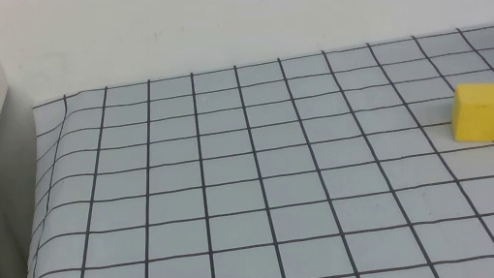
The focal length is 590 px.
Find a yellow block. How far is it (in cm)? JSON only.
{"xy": [477, 111], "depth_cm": 53.6}
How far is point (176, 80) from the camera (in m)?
0.748
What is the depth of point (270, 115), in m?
0.650
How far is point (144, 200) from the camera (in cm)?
55.8
